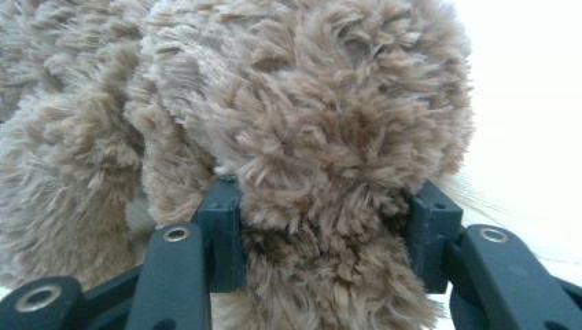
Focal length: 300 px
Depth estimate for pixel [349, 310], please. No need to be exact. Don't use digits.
Eight centimetres.

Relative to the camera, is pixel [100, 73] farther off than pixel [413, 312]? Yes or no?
Yes.

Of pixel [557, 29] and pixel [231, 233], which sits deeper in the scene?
Pixel [557, 29].

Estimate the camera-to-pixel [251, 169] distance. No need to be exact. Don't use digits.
Eight centimetres.

